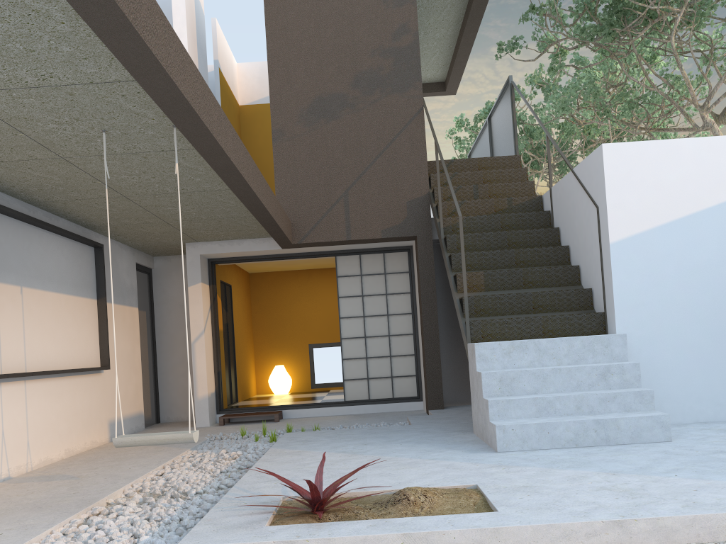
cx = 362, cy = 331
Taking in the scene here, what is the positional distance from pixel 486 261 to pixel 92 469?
3.82 meters

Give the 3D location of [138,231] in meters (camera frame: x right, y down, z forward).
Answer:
(-2.37, -1.05, 6.61)

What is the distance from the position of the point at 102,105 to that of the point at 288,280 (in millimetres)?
7258

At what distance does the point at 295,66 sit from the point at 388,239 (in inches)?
88.2

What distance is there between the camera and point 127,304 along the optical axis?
725cm

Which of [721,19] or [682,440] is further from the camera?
[721,19]

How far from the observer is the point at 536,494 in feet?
9.81

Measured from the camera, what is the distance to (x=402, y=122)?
7.13m

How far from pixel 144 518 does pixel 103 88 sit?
2247 millimetres

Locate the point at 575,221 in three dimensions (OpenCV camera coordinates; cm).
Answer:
(193, -100, 569)

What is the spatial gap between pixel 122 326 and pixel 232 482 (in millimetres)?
3613

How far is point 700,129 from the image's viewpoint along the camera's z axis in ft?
22.8

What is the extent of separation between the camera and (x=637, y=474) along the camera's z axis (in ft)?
10.7

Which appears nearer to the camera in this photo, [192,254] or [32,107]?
[32,107]

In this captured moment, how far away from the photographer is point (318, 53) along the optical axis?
7.16m

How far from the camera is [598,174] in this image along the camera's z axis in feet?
16.7

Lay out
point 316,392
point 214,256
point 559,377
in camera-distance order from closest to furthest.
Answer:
1. point 559,377
2. point 214,256
3. point 316,392

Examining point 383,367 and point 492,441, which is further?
point 383,367

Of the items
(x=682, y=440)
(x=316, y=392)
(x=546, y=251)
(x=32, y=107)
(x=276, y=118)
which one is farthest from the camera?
(x=316, y=392)

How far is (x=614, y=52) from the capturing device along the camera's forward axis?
7.91 meters

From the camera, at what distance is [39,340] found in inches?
205

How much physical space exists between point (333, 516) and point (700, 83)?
766cm

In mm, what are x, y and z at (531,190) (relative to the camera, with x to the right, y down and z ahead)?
(1847, -1539, 6864)
